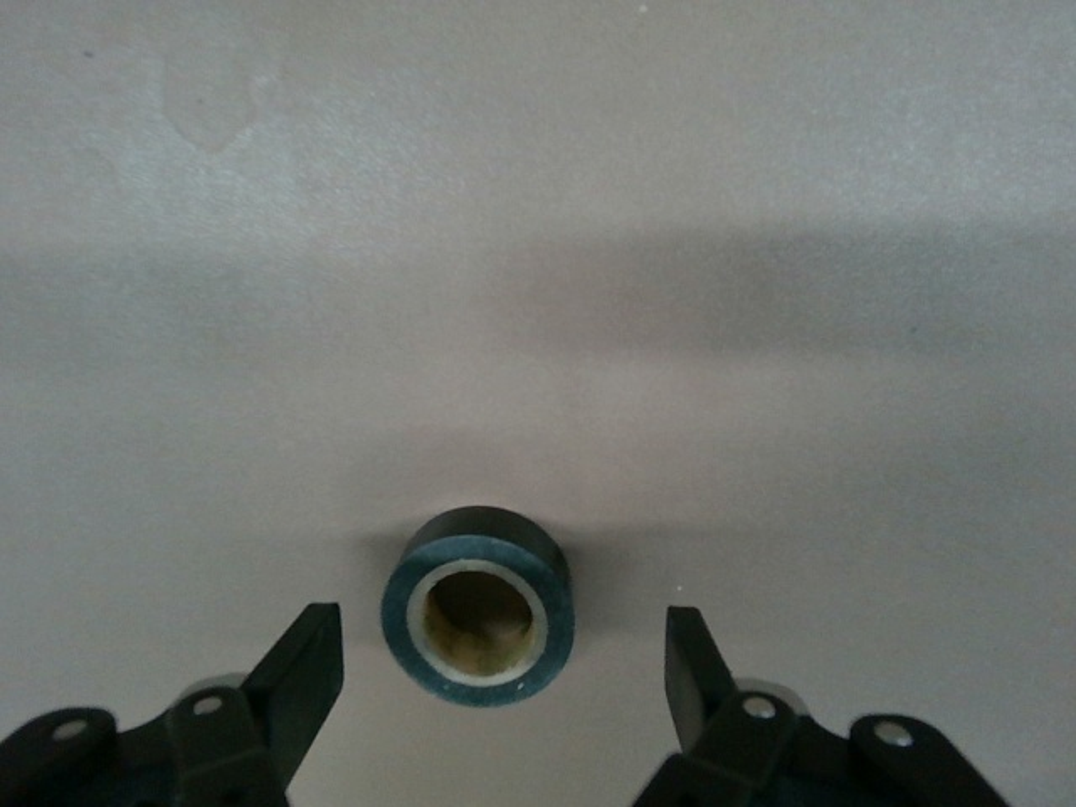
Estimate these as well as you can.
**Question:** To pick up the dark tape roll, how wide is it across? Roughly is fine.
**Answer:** 0.05m wide.

